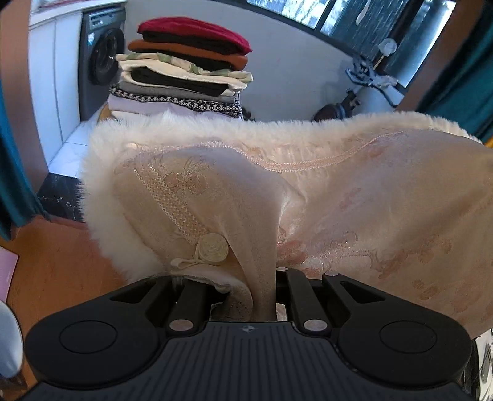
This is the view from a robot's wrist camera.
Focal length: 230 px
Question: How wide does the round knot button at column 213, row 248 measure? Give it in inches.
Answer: 0.5 inches.

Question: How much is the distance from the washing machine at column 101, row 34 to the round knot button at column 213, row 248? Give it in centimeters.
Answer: 183.8 centimeters.

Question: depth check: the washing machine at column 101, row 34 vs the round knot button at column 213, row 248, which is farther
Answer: The washing machine.

